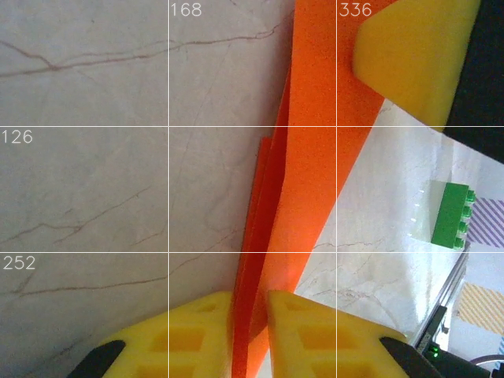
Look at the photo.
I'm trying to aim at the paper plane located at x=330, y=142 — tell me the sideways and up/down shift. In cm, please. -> 2.9 to the right, then 4.0 up
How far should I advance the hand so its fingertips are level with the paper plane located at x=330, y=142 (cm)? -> 3.7
